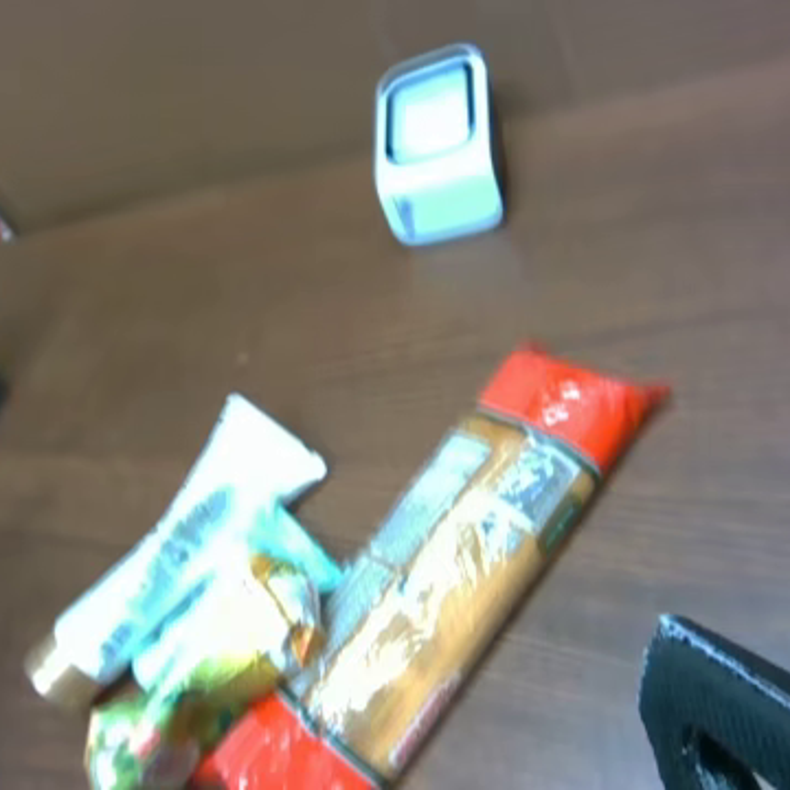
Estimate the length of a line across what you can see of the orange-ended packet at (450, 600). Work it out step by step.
Physical size ≈ 7.5 cm
Edges: (370, 541), (494, 633)
Size in pixels = √((494 − 370)² + (633 − 541)²) = 154 px
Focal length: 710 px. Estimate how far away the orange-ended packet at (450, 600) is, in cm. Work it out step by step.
Distance = focal length × physical size ÷ size in pixels = 710 × 7.5 ÷ 154 = 34.6 cm
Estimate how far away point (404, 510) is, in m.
0.381
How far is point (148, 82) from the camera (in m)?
0.769
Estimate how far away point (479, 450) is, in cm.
37.5
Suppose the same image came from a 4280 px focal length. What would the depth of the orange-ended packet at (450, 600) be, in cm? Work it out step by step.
Distance = focal length × physical size ÷ size in pixels = 4280 × 7.5 ÷ 154 = 208.4 cm
